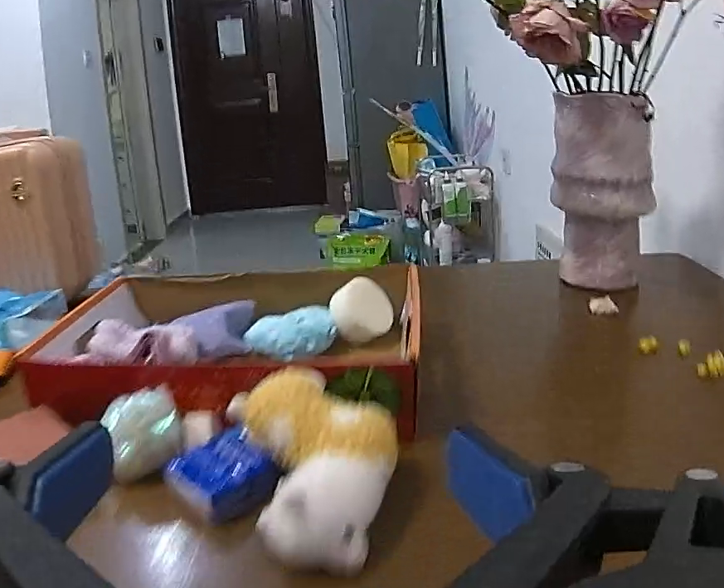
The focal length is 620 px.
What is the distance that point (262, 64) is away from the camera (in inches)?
182.69

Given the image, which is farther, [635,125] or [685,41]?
[685,41]

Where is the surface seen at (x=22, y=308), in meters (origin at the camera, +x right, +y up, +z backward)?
(-0.386, -0.018, -0.632)

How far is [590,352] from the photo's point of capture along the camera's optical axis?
1.890ft

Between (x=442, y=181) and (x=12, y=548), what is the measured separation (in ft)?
7.02

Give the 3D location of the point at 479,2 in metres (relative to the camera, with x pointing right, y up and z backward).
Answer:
(0.467, 1.084, -2.113)

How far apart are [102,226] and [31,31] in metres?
1.22

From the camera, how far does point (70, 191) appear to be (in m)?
0.75

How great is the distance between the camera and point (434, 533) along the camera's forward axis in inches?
14.02

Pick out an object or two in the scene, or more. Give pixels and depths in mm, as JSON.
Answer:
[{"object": "yellow-and-white plush", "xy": [323, 469], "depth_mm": 342}, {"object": "blue plush", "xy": [291, 332], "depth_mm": 579}, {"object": "orange-red cardboard box", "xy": [196, 381], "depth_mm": 439}, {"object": "pale green puff", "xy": [138, 431], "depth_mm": 398}, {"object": "small blue packet", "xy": [226, 469], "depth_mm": 384}, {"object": "white sponge ball", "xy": [361, 312], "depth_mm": 602}]

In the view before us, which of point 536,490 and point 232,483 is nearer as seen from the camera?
point 536,490

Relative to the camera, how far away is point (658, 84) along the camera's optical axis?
35.11 inches

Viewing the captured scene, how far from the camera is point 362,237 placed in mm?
3057

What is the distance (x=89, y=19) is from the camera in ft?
10.17

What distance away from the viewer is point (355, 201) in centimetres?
335.0

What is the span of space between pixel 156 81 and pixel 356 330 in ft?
14.23

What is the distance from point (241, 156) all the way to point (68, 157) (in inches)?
167.67

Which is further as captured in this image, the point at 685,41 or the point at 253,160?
the point at 253,160
